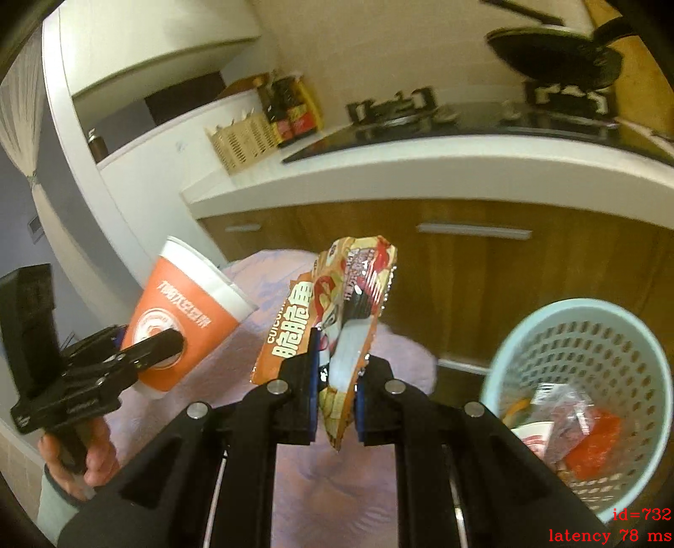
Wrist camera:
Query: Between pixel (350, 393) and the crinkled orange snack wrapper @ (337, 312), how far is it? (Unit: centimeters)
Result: 3.1cm
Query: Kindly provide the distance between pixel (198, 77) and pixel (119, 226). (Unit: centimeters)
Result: 86.3cm
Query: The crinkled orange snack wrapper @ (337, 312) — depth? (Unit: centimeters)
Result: 9.9cm
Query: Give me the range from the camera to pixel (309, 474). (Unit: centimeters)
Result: 15.2cm
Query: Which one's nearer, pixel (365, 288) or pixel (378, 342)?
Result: pixel (365, 288)
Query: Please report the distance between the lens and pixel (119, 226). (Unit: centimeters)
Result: 47.8cm
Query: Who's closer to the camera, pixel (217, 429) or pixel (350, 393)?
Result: pixel (217, 429)
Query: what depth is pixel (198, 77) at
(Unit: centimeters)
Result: 80.6cm
